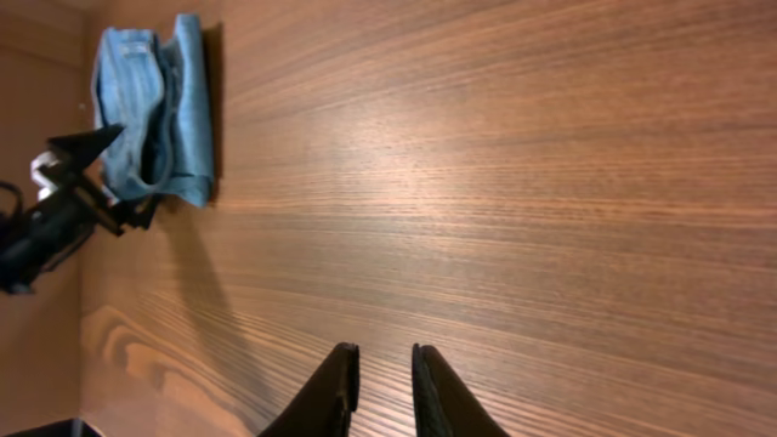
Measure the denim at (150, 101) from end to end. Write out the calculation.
True size ≈ 18.8 cm
Edge pixels: (143, 31), (160, 193)
Size in the image = √((160 - 143)² + (193 - 31)²) = 163 px
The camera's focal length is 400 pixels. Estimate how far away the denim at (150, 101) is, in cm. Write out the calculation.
Distance = focal length · true size / size in the image = 400 · 18.8 / 163 = 46.1 cm
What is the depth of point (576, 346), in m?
0.25
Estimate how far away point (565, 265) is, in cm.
25.7
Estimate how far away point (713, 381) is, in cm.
21.3
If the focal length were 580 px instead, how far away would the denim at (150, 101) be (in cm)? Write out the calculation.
Distance = focal length · true size / size in the image = 580 · 18.8 / 163 = 66.9 cm
